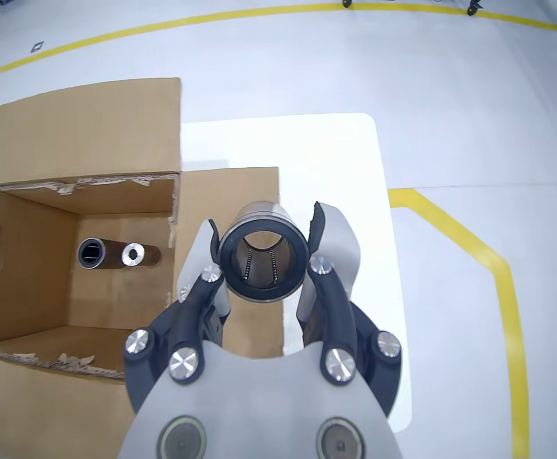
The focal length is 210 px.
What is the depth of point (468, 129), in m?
1.065
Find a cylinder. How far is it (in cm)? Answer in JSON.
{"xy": [270, 267], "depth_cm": 12.2}
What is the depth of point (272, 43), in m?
1.315
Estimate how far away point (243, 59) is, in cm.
129.9
